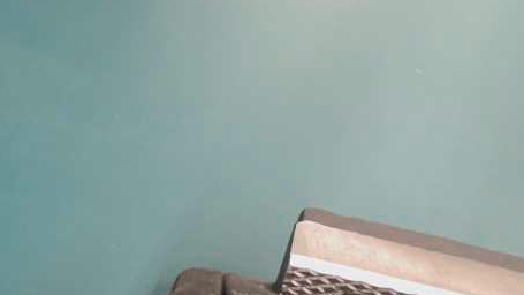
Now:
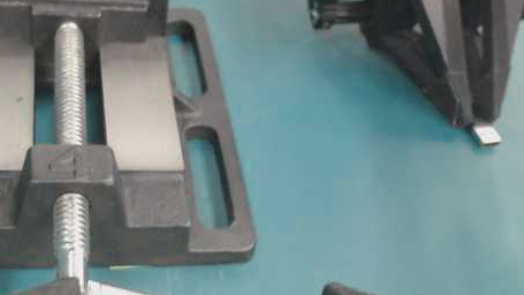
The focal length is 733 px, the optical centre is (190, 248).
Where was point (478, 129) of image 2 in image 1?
out of view
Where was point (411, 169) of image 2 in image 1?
out of view
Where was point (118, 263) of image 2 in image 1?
out of view
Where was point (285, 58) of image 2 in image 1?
out of view
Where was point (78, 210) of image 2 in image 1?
out of view
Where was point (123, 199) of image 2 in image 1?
out of view
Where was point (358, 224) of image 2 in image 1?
out of view
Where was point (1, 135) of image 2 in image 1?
out of view
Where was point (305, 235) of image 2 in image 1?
out of view
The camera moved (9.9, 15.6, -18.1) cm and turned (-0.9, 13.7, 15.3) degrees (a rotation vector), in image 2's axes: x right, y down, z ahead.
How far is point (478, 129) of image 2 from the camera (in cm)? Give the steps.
Match in image 1: out of view, so can't triangulate
Estimated depth ≈ 41.2 cm
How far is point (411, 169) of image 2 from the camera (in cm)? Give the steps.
Match in image 1: out of view, so can't triangulate
Estimated depth ≈ 38.9 cm
